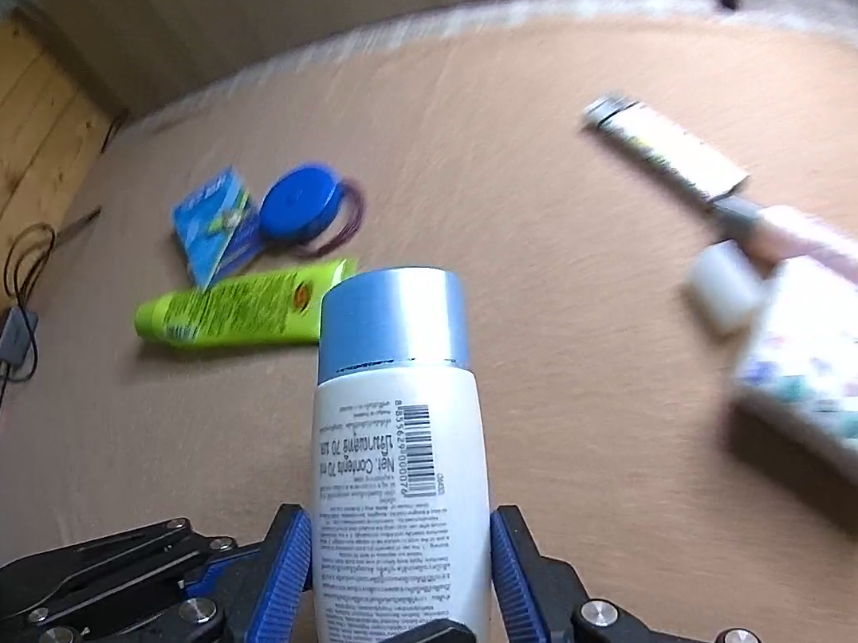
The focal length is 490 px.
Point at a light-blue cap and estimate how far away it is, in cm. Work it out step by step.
Position in the image: (394, 322)
Endpoints: (321, 329), (464, 314)
Size in pixels = √((464 − 321)² + (329 − 314)²) = 144 px
Actual size ≈ 3.4 cm
Distance from the camera = focal length × actual size ÷ size in pixels = 490 × 3.4 ÷ 144 = 11.6 cm
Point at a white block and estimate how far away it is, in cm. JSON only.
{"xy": [726, 292], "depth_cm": 14.5}
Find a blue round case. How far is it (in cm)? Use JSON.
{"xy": [303, 204], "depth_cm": 25.7}
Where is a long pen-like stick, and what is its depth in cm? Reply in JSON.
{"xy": [666, 144], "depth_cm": 17.1}
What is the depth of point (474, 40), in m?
0.263
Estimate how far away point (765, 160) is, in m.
0.156
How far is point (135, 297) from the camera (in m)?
0.347
